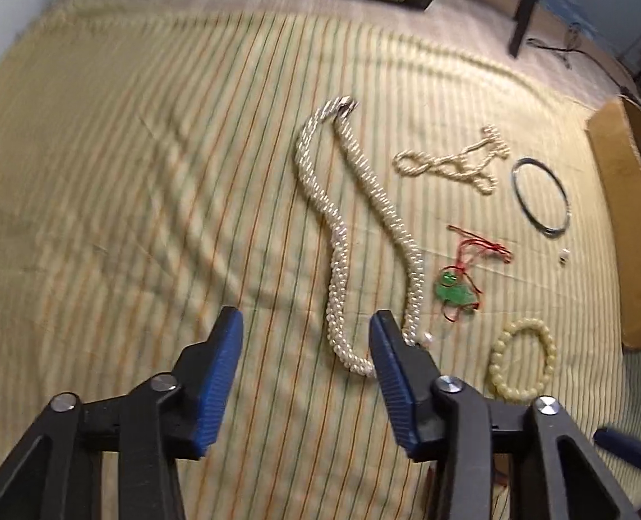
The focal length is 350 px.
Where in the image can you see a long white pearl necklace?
(340, 235)

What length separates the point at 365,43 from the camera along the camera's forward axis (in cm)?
25.2

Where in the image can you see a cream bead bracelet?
[522,361]

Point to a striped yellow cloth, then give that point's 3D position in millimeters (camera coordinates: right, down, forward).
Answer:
[105,212], at (-127, -26, 174)

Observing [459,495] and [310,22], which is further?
[310,22]

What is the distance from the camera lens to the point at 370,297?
194 millimetres

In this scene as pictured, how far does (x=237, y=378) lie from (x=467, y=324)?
0.14 m

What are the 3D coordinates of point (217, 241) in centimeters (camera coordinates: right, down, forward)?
(-5.6, -1.0, 18.4)

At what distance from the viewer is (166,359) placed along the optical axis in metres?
0.16

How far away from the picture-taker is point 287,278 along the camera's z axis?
187 mm

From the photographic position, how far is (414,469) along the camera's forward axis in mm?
172

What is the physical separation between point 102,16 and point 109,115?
13.6 centimetres

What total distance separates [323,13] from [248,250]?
9.31 inches

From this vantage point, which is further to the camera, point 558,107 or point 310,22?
point 558,107

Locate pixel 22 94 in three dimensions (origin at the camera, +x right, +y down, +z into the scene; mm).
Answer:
(-238, -126, 174)

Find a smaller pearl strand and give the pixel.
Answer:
(452, 162)

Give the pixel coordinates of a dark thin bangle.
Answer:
[539, 198]

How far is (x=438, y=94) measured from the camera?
252mm

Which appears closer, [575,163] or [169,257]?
[169,257]

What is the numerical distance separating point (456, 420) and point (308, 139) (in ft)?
0.61

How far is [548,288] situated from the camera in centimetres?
22.0

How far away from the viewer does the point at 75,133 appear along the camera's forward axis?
17.9cm
